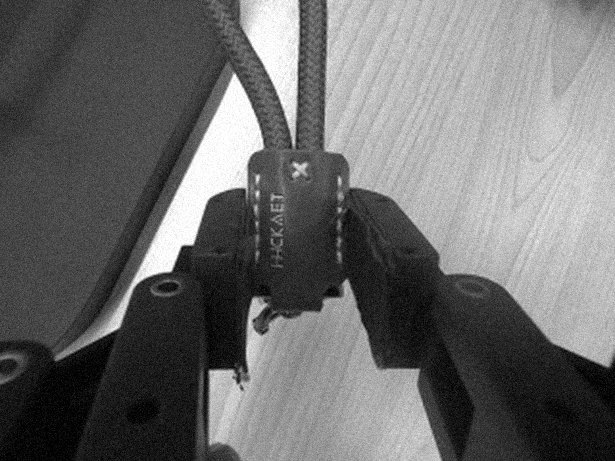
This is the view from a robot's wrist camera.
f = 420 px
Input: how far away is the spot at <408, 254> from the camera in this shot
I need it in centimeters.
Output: 8.1 cm
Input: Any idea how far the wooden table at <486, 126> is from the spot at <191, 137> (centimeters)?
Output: 16.8 cm
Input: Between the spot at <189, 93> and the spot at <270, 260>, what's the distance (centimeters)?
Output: 16.1 cm
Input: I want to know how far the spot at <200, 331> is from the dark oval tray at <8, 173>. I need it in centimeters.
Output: 21.3 cm
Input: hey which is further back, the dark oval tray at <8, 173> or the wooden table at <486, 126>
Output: the wooden table
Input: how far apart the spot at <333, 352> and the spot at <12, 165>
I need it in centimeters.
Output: 20.2 cm
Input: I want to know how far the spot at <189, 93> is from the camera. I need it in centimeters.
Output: 22.8 cm
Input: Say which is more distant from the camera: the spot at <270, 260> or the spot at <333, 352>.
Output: the spot at <333, 352>
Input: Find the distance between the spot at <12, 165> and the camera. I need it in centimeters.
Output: 21.3 cm
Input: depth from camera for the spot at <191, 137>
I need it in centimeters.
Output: 22.6 cm
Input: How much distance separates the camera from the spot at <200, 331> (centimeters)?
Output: 6.5 cm
